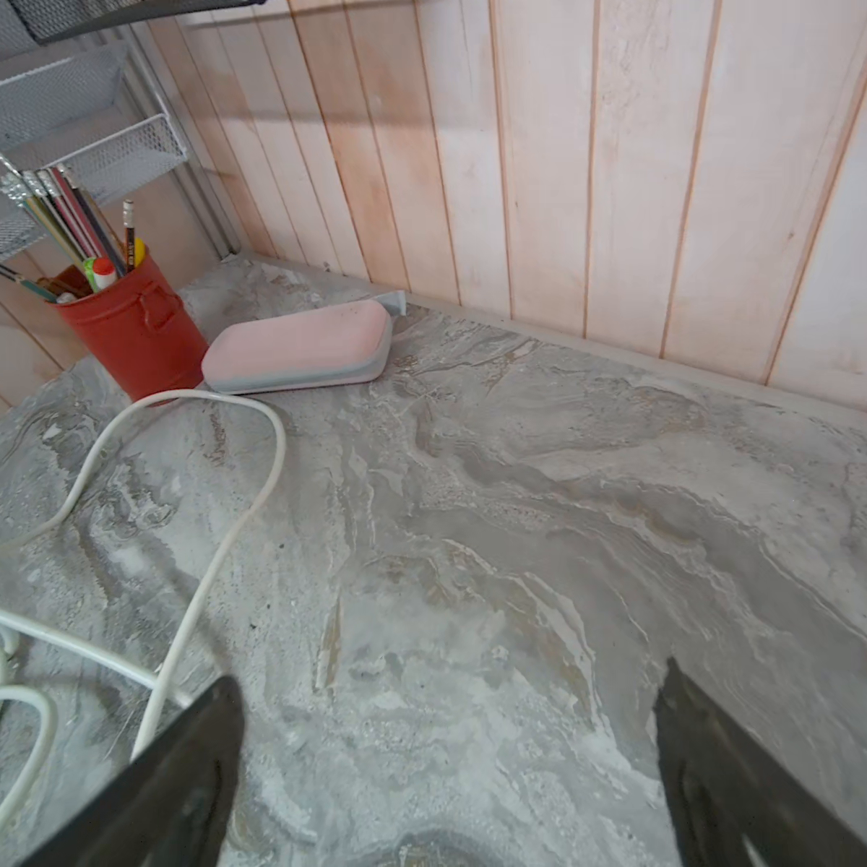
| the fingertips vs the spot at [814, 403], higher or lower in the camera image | lower |
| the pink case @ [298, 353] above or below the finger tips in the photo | above |
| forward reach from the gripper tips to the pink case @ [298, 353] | 34 cm |
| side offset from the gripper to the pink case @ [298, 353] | 14 cm to the left |
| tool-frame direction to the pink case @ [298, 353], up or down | down |
